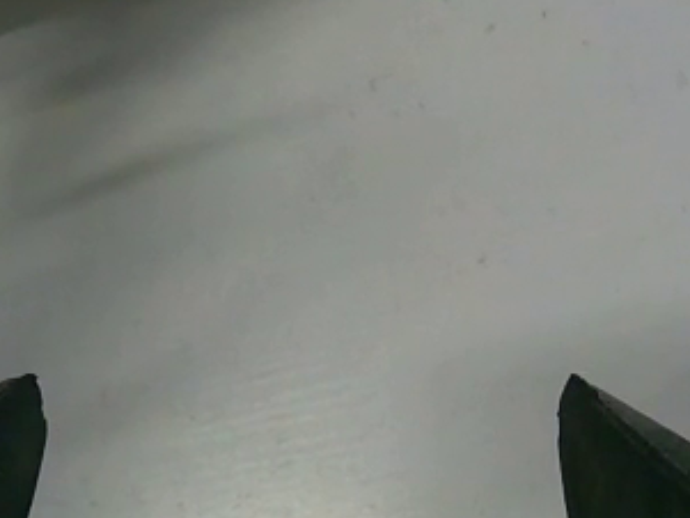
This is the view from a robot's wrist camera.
How much distance lies between the surface at (532, 46) and the surface at (166, 342), point to point? A rough figure will do. 0.18 meters
Say the depth of the surface at (503, 179). A rough figure will do. 0.32 meters
In the actual world, the surface at (374, 223) is how far from the surface at (503, 179)? A rough figure will do. 0.05 meters
I need to know which of the surface at (361, 471) and the surface at (532, 46) is farther from the camera. The surface at (532, 46)
Tell me the distance from the viewpoint to the surface at (166, 342). A rough figure will do. 0.33 meters
What depth would a depth sensor at the camera report for the surface at (374, 223)? A rough figure will do. 0.33 meters
